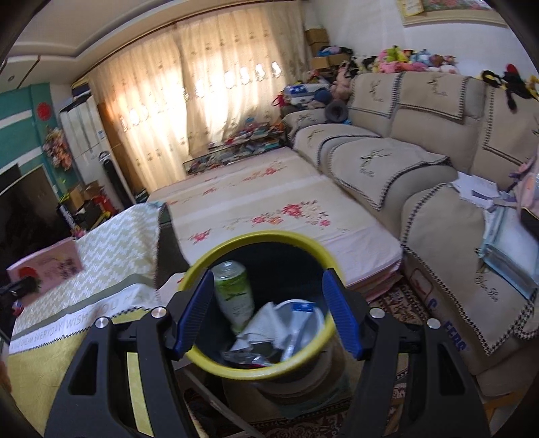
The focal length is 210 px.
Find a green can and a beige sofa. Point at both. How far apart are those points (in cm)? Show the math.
Green can: pixel (234, 293), depth ≈ 31.5 cm
Beige sofa: pixel (421, 175), depth ≈ 74.7 cm
Difference across the image ≈ 82.8 cm
Depth difference = 74.7 - 31.5 = 43.2 cm
Distance = √(difference across the image² + depth difference²) = √(82.8² + 43.2²) = 93.4 cm
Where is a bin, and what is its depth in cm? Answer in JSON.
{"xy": [259, 371], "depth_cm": 16.9}
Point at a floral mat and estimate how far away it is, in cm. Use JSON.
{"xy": [270, 202], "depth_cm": 144.0}
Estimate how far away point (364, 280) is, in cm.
77.5
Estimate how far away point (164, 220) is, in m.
0.501
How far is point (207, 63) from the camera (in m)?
2.050
